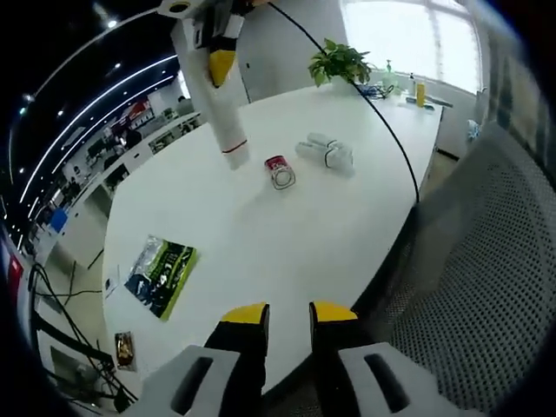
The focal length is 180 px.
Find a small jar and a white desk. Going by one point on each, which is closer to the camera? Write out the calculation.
Small jar: pixel (279, 171), depth ≈ 28.6 cm
White desk: pixel (287, 226), depth ≈ 24.3 cm
Depths: 24.3 < 28.6
Answer: white desk
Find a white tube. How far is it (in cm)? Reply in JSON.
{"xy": [215, 95], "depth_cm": 17.2}
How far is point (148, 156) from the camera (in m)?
1.62
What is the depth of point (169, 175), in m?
0.48
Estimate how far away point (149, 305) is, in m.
0.19
